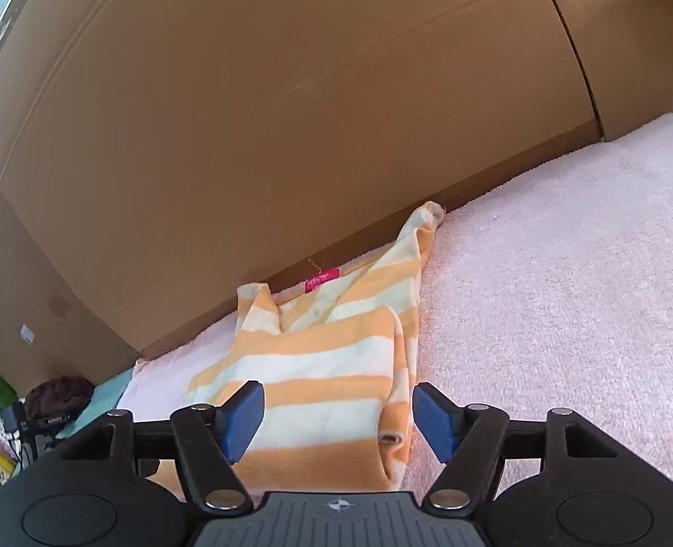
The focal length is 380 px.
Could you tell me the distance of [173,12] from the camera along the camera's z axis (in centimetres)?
27.1

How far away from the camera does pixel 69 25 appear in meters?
0.268

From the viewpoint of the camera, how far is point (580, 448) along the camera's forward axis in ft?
0.219

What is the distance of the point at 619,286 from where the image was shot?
0.536ft

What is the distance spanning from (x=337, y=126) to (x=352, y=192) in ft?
0.219

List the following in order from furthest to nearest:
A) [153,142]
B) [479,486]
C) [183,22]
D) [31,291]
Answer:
[31,291]
[153,142]
[183,22]
[479,486]

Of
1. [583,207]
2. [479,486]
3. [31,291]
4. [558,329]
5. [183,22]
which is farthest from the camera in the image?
[31,291]

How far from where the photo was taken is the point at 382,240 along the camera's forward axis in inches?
15.08

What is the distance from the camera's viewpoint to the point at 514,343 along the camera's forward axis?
18.6 cm

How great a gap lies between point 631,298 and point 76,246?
570mm

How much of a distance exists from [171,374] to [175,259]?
0.477 feet

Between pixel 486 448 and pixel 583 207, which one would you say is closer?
pixel 486 448

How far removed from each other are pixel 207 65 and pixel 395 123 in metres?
0.181

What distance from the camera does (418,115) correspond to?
0.307 meters

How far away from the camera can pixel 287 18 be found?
271mm

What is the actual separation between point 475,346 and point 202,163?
1.004ft

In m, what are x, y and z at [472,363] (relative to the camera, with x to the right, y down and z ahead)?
(0.074, 0.048, 0.195)

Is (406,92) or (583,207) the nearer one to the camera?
(583,207)

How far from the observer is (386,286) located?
266mm

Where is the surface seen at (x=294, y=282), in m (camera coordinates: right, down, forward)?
(-0.047, 0.010, 0.423)

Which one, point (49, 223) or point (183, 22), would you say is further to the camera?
point (49, 223)

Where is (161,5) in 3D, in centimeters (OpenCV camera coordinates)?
(-16.3, -25.5, 26.6)

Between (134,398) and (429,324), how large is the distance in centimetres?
43.1
